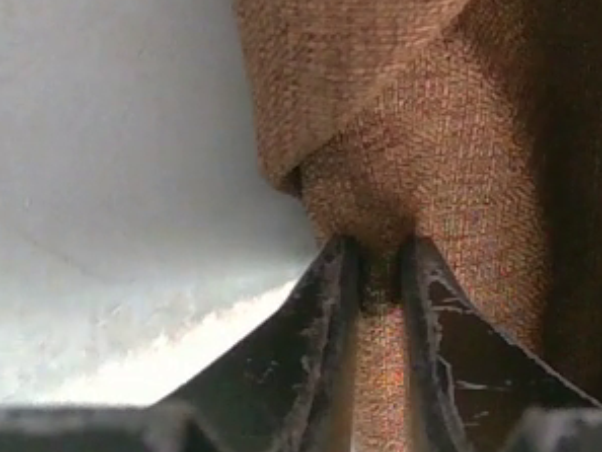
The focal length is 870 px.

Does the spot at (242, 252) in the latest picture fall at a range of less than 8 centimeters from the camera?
Nope.

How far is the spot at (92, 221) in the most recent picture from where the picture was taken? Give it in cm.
I'd say 12.7 centimeters.

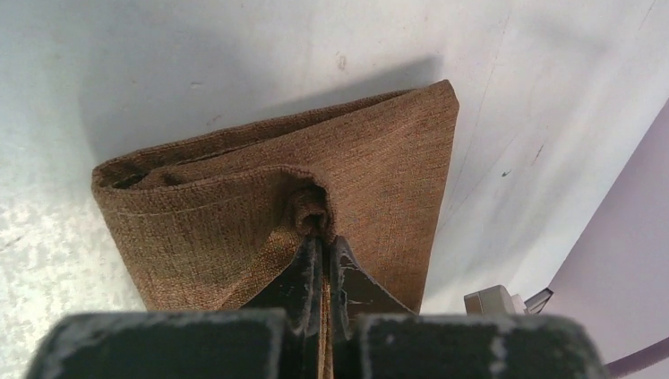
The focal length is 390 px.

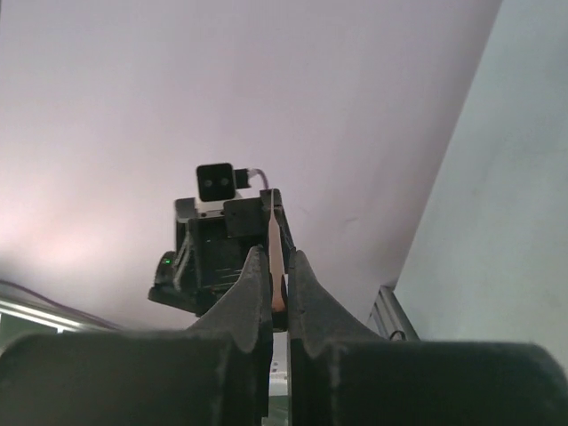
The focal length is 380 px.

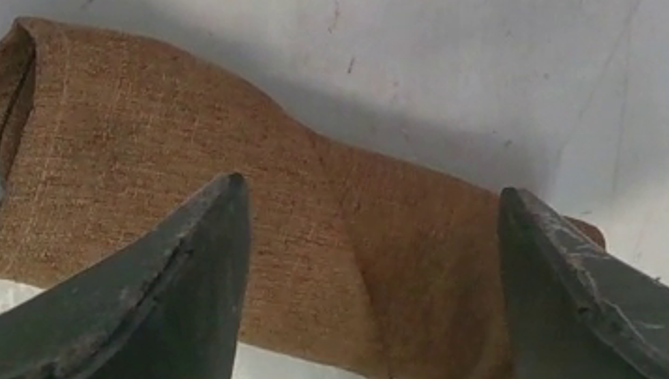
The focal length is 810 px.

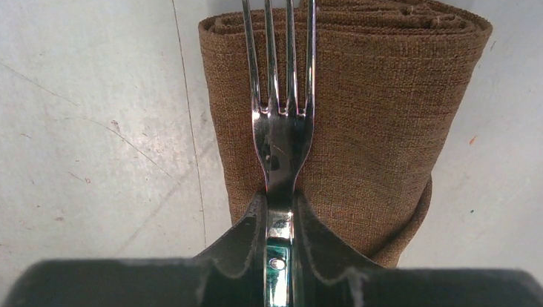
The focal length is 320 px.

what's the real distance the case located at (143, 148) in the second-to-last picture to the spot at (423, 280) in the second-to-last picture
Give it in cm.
approx 12.6 centimeters

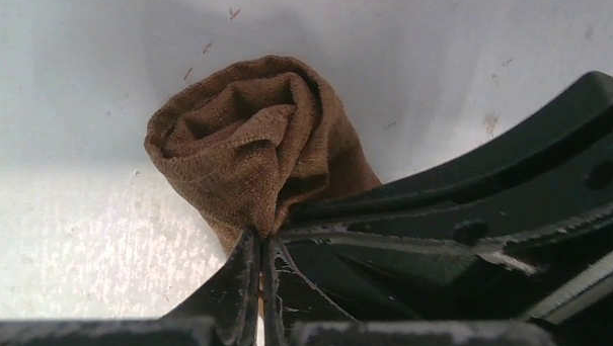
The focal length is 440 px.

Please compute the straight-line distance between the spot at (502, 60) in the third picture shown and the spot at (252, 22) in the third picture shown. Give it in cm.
About 45.8 centimeters, straight-line.

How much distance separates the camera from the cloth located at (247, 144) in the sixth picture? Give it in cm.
About 13.2 centimeters.

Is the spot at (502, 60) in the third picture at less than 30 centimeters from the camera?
Nope.

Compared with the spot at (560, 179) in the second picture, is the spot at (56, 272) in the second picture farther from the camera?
Nope.

